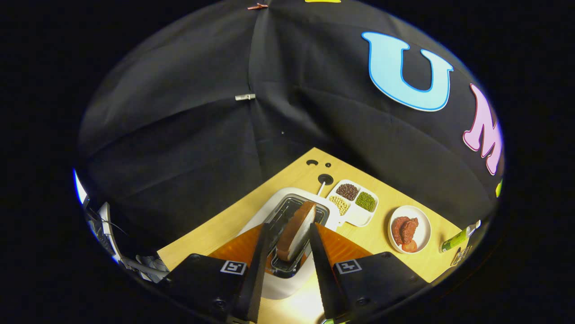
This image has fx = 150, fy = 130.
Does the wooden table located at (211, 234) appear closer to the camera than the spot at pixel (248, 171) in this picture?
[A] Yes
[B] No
A
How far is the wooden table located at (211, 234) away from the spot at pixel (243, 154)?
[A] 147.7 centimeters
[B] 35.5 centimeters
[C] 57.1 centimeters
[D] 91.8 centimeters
C
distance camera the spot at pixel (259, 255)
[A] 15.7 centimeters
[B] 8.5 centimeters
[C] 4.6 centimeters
B
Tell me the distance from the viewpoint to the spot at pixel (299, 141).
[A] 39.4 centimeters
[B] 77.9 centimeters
B
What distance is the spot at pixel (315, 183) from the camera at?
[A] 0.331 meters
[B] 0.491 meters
B
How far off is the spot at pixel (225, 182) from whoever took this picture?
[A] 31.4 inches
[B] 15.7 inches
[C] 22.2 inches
A
